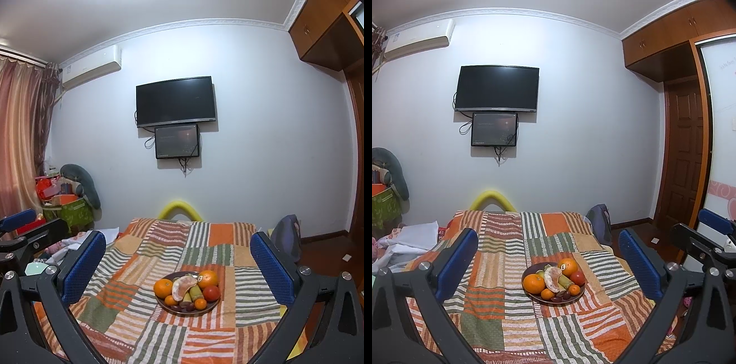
| farther of the point at (487, 184) and the peeled citrus seen at (553, 278) | the point at (487, 184) |
| the television seen at (496, 88) z distance from camera | 125 cm |
| sensor-to-point at (510, 195) distance | 155 cm |
| the smaller screen seen at (494, 129) distance from lens | 132 cm |
| camera-to-point at (664, 256) distance | 140 cm |
| est. distance the peeled citrus seen at (553, 278) to the point at (619, 149) | 168 cm |
| distance between the television seen at (496, 88) and the smaller screen seen at (494, 129) | 37 cm |
| the point at (619, 149) z-depth | 180 cm |
